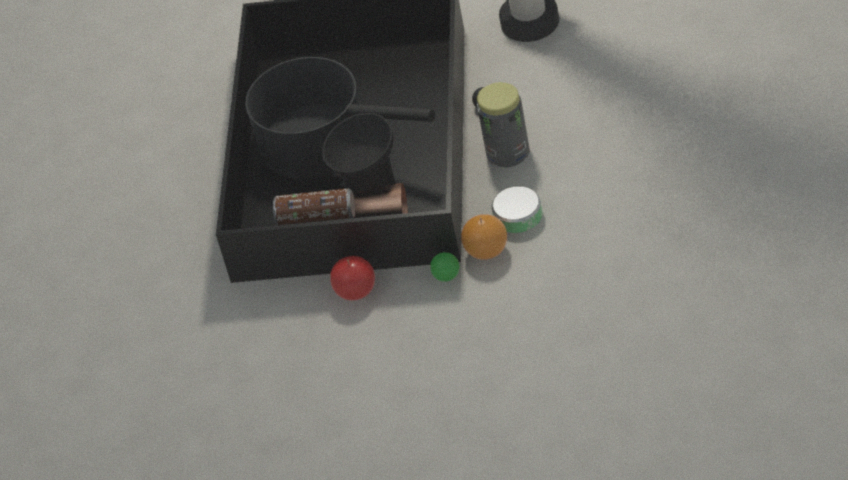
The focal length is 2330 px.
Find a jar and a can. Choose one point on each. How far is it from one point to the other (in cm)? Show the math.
Jar: at (503, 124), depth ≈ 401.1 cm
Can: at (518, 209), depth ≈ 396.6 cm
Gap across the image ≈ 14.9 cm
Depth gap = 401.1 − 396.6 = 4.5 cm
Distance = √(gap across the image² + depth gap²) = √(14.9² + 4.5²) = 15.6 cm
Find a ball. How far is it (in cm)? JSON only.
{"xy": [444, 267], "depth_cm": 388.9}
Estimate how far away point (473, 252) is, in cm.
391.1
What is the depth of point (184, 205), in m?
4.15
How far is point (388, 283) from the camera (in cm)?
394.1
